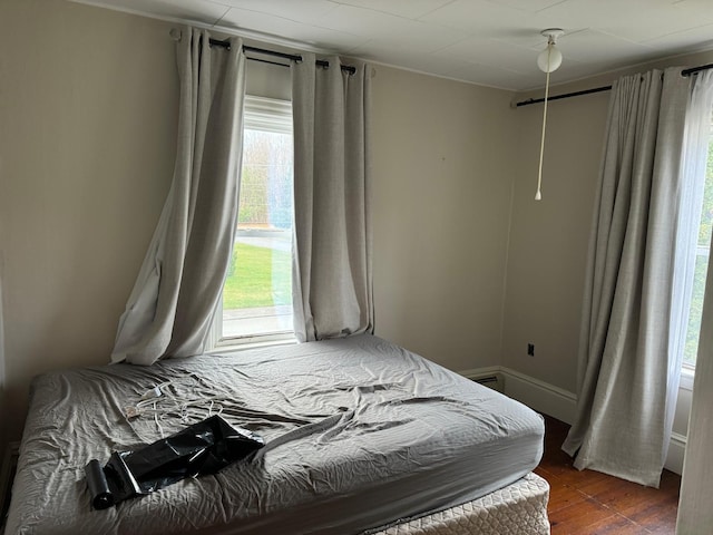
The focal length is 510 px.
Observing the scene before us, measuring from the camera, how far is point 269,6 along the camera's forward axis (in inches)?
94.7

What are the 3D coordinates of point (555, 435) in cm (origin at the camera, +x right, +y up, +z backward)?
(132, -111, -339)

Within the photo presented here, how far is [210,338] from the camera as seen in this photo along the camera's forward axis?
2.97m

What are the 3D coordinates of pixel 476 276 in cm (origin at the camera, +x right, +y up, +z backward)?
(91, -7, -391)

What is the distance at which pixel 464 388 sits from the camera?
2.46 m

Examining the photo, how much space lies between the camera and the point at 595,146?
3338mm

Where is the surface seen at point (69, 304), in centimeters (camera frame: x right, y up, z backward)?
(-144, -19, -257)

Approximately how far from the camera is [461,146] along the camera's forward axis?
372cm

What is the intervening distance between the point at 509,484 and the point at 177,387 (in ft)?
4.96

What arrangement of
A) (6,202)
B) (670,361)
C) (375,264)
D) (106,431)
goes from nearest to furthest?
(106,431)
(6,202)
(670,361)
(375,264)

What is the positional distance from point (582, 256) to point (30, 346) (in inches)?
129

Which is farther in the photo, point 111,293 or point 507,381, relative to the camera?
point 507,381

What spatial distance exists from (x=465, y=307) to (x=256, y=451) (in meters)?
2.43

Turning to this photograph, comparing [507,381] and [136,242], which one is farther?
[507,381]

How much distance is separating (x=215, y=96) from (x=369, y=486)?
6.80 feet

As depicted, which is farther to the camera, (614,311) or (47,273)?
(614,311)

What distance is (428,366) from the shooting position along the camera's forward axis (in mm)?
2768

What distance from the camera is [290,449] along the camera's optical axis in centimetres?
183

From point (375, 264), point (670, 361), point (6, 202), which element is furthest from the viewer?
point (375, 264)

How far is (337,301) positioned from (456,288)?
1.10 m

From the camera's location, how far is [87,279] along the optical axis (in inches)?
102

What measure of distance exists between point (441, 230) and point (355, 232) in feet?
2.62

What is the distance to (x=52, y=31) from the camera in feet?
7.86
